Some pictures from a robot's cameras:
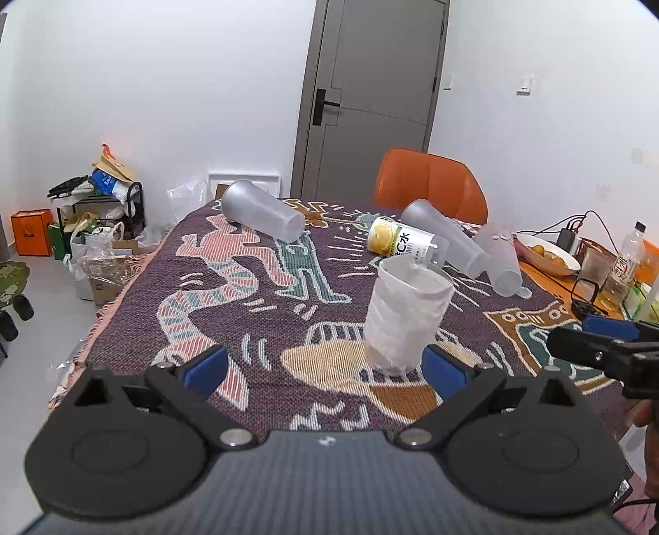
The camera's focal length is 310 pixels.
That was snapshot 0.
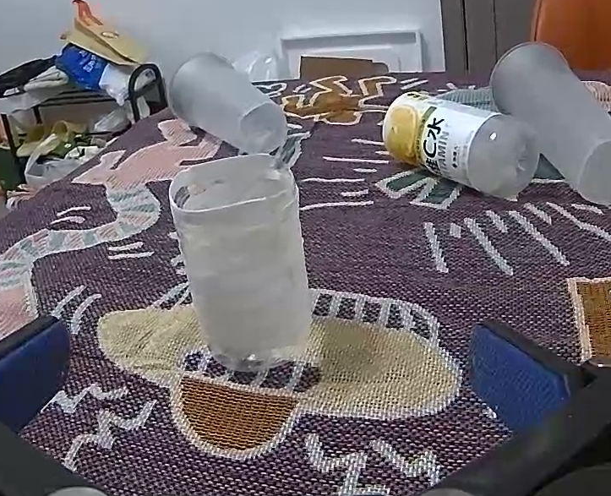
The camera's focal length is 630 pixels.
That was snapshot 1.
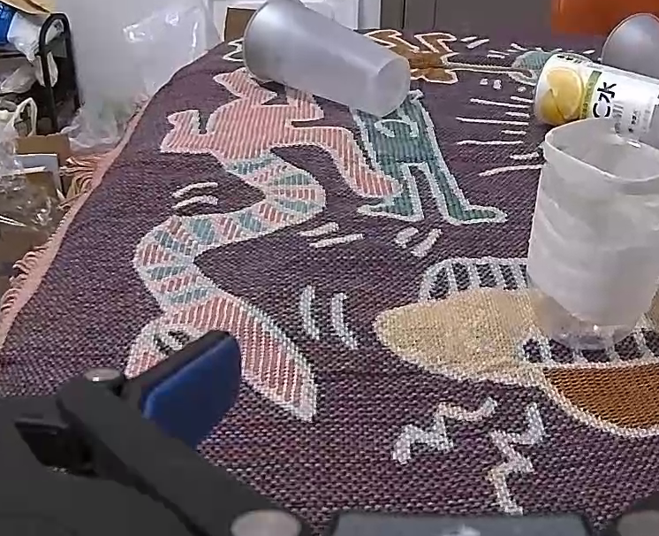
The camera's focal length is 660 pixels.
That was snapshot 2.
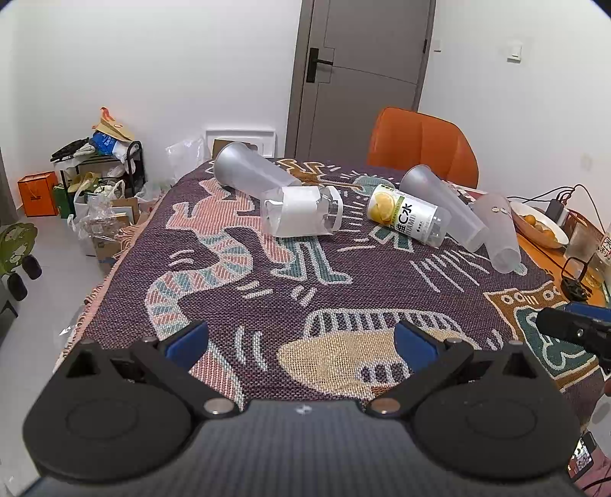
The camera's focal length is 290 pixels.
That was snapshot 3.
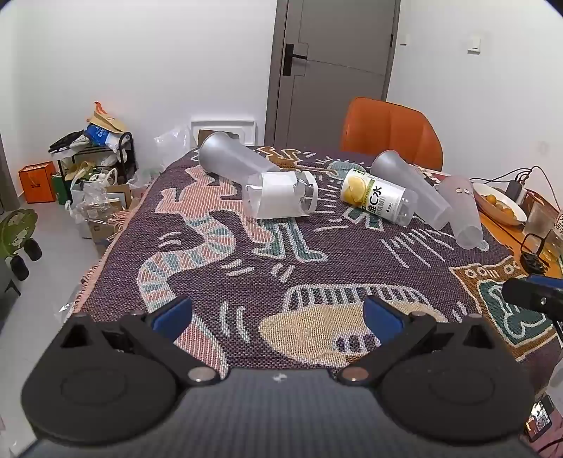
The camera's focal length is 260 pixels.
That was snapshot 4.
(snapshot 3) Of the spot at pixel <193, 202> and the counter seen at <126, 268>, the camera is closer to the counter seen at <126, 268>.
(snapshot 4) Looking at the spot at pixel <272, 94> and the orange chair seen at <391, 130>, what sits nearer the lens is the orange chair seen at <391, 130>.
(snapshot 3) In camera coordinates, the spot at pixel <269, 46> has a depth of 4.5 feet.
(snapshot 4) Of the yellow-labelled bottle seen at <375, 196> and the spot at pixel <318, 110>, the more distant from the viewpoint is the spot at pixel <318, 110>.
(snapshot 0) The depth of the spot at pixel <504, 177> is 3.9 feet.
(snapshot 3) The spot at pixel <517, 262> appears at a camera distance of 1.2 feet.
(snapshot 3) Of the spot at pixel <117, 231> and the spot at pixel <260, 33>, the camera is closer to the spot at pixel <117, 231>.
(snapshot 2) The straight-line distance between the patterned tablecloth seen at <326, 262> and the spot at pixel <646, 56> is 1.2 feet.
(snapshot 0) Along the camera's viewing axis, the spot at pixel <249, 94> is 5.1 feet out.
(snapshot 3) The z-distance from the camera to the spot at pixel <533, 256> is 1.5 feet.
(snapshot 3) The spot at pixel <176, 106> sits 4.9 feet from the camera.
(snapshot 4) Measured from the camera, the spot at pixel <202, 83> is 4.9 feet away.
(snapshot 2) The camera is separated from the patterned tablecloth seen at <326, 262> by 1.2 feet.
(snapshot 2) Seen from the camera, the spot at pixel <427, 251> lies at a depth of 1.3 feet.
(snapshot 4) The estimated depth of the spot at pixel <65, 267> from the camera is 3.7 feet.
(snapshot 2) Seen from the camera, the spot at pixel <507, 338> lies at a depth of 1.1 feet.
